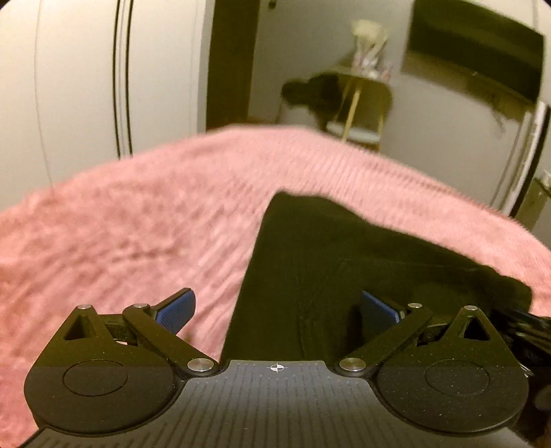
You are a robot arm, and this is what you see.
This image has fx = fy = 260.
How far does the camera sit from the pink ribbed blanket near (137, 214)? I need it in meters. about 0.300 m
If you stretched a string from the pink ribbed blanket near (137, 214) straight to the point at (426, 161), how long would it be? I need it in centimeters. about 202.6 cm
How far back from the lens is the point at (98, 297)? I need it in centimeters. about 19.1 cm
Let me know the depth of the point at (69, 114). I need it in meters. about 0.752 m
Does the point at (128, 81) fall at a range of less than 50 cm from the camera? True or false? false
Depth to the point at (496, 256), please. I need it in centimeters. about 31.0 cm
